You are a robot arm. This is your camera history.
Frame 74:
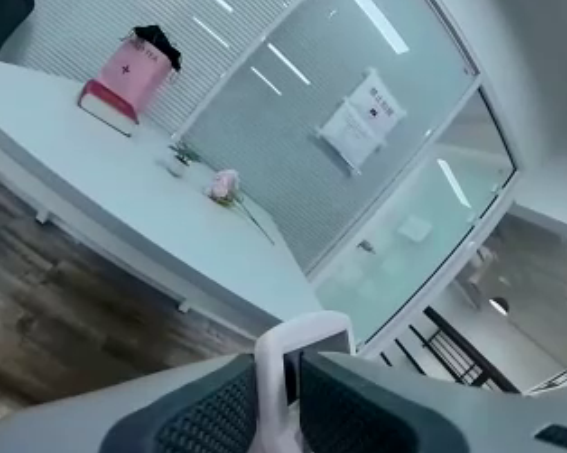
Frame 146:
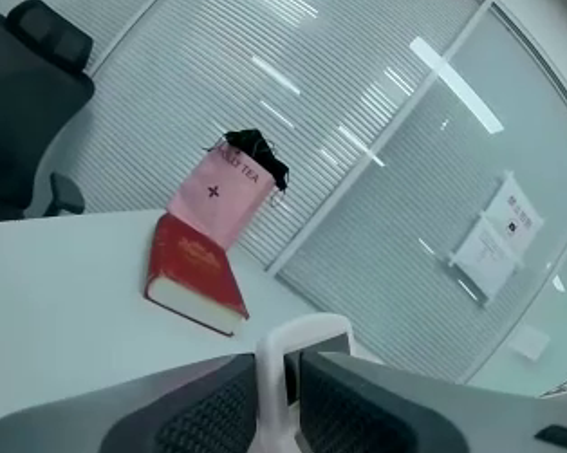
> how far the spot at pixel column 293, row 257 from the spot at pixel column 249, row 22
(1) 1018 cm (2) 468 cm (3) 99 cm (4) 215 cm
3
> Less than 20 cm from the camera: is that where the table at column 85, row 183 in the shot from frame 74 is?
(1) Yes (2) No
2
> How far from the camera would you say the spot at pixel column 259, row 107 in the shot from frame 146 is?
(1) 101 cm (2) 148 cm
1
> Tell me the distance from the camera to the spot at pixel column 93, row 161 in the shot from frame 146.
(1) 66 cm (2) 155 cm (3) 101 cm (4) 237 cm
3
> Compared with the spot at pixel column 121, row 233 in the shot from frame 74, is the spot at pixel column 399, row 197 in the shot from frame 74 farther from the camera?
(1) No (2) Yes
2
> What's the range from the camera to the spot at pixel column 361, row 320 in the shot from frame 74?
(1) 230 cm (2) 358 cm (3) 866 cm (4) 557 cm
1
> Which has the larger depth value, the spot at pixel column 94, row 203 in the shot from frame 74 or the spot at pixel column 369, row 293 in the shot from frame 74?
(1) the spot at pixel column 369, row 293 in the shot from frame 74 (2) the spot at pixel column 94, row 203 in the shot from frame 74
1
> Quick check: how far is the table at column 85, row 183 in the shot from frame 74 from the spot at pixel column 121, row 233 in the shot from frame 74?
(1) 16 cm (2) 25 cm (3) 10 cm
3
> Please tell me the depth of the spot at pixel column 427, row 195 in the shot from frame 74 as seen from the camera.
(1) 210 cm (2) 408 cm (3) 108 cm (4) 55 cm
1
